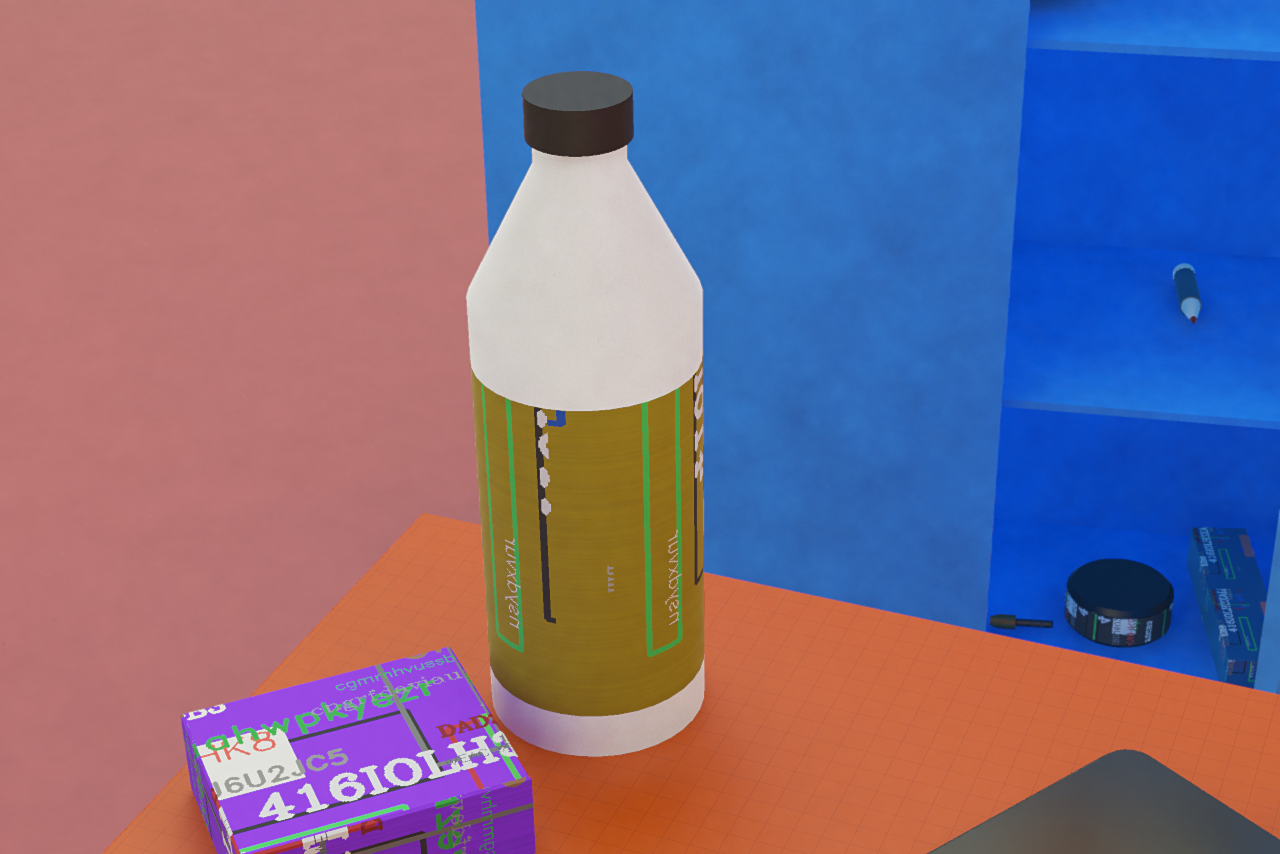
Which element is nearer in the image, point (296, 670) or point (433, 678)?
point (433, 678)

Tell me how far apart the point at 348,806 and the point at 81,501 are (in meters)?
1.467

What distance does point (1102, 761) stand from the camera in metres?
0.652

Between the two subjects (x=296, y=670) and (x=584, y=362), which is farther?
(x=296, y=670)

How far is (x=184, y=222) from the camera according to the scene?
8.344 feet

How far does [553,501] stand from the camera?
628mm

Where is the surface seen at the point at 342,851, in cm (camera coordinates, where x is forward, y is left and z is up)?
(60.4, 8.1, -11.5)

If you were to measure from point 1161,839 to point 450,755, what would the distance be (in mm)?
200

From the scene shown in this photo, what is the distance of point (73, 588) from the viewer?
188.9 cm

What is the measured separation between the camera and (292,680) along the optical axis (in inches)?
27.88

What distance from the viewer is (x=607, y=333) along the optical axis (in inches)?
23.75

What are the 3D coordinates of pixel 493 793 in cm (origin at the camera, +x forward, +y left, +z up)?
(61.6, 4.1, -10.1)

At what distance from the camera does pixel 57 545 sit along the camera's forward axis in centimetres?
194.9

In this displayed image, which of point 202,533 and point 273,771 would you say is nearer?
point 273,771

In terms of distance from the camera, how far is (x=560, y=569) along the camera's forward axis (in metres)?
0.639

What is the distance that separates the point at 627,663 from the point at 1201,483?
1.323 meters

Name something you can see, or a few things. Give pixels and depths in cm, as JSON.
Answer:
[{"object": "box", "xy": [362, 767], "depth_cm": 62.4}]

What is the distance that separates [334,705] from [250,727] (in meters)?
0.025
